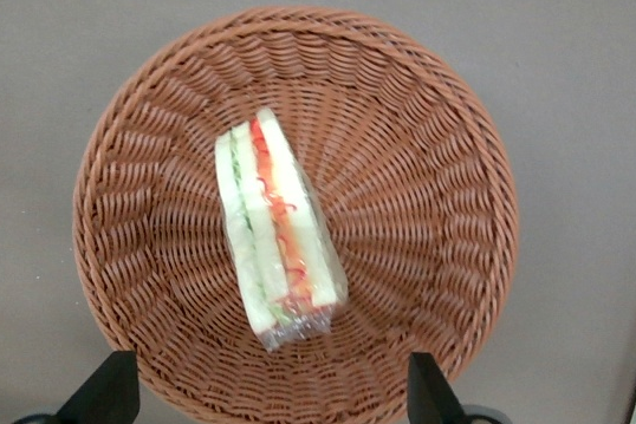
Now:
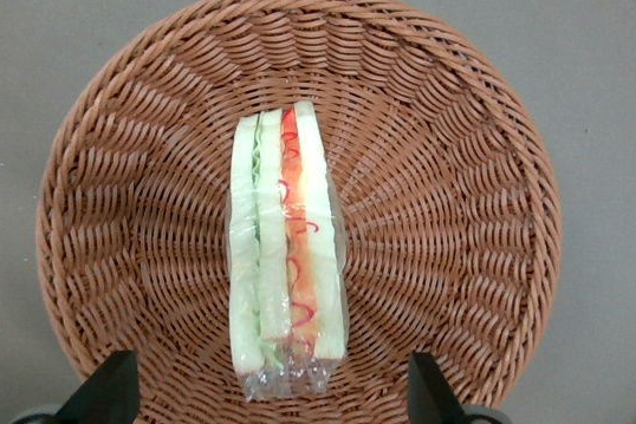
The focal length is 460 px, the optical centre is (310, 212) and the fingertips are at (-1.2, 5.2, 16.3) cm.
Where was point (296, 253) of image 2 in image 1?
[281, 231]
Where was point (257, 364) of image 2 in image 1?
[269, 323]
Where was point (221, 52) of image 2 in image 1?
[186, 88]
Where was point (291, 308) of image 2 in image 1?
[286, 273]
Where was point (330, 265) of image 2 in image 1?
[311, 232]
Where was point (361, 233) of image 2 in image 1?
[343, 205]
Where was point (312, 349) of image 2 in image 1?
[310, 300]
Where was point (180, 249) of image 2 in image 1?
[198, 260]
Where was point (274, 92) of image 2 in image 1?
[240, 108]
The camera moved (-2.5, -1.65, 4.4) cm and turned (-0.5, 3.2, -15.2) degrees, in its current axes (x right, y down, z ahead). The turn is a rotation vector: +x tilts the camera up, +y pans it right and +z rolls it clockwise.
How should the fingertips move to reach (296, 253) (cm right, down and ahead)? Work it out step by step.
Same point in image 1: (281, 231)
Lens distortion: small
Without the rotation = (281, 231) rotated by (0.5, -3.2, 15.2) degrees = (252, 215)
Shift in x = 252 − 296 = -44 px
Pixels from centre = 252 − 310 = -58 px
Depth = (focal length × move right − pixels from centre × move ahead) ÷ shift = (460 × (-2.5) − (-58) × 4.4) ÷ (-44) = (-1150 − (-255.2)) ÷ (-44) = -894.8 ÷ (-44) = 20.3 cm
Right of the camera = (x − centre x) × depth ÷ focal length = (296 − 310) × 20.3 ÷ 460 = -0.6 cm
Down from the camera = (y − centre y) × depth ÷ focal length = (253 − 212) × 20.3 ÷ 460 = 1.8 cm
From the fingertips = (right, down, depth) − fingertips = (-0.6, 1.8, 20.3) − (-1.2, 5.2, 16.3) = (0.6, -3.4, 4.0) cm
Is that point where the fingertips would close? no
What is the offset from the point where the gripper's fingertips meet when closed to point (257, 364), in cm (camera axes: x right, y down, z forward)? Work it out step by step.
Same point in image 1: (269, 323)
Lens distortion: small
Without the rotation = (269, 323) rotated by (0.5, -3.2, 15.2) degrees = (216, 302)
Shift in y = 302 − 364 = -62 px
Pixels from centre = 302 − 212 = 90 px
Depth = (focal length × move down − pixels from centre × move ahead) ÷ shift = (460 × (-1.65) − 90 × 4.4) ÷ (-62) = (-759 − 396) ÷ (-62) = -1155 ÷ (-62) = 18.6 cm
Right of the camera = (x − centre x) × depth ÷ focal length = (257 − 310) × 18.6 ÷ 460 = -2.1 cm
Down from the camera = (y − centre y) × depth ÷ focal length = (364 − 212) × 18.6 ÷ 460 = 6.1 cm
From the fingertips = (right, down, depth) − fingertips = (-2.1, 6.1, 18.6) − (-1.2, 5.2, 16.3) = (-0.9, 0.9, 2.3) cm
Is that point where the fingertips would close? no
